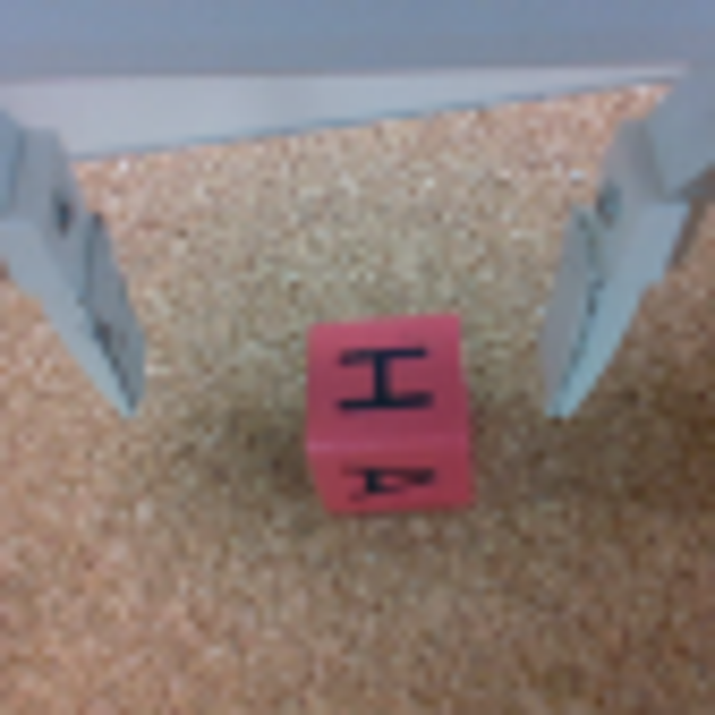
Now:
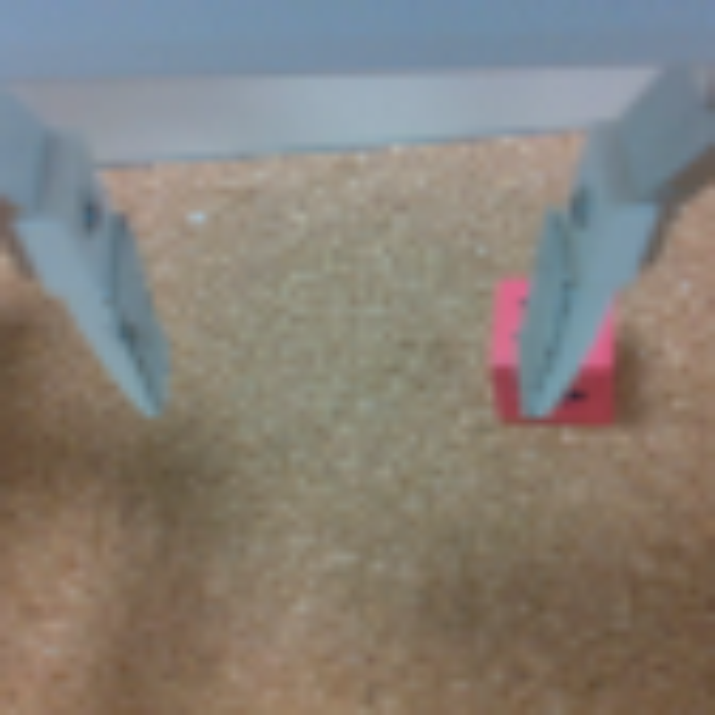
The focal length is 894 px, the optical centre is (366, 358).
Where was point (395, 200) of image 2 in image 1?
[174, 221]
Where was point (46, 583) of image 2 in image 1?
out of view
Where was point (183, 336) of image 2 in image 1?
out of view
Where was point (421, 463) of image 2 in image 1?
[228, 586]
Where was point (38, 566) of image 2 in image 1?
out of view
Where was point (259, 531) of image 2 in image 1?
out of view
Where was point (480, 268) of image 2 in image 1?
[290, 304]
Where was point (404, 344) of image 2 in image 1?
[196, 416]
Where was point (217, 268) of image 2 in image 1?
out of view
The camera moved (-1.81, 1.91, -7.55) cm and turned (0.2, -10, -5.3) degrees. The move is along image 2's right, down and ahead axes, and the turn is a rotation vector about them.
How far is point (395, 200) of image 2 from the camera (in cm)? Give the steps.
Same point in image 1: (174, 221)
Lens distortion: small
With the camera's turn undone = (174, 221) rotated by (-0.2, 10, 5.3) degrees = (346, 217)
Disparity in x = 346 - 395 = -49 px
Pixels from centre = 346 - 366 = -20 px
Depth = (focal length * move right - pixels from centre * move ahead) / disparity = (894 * (-1.81) - (-20) * (-7.55)) / (-49) = (-1618.14 - 151) / (-49) = -1769.14 / (-49) = 36.1 cm
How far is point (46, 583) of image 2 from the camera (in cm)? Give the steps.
Same point in image 1: out of view, so can't triangulate
Estimated depth ~ 29.2 cm
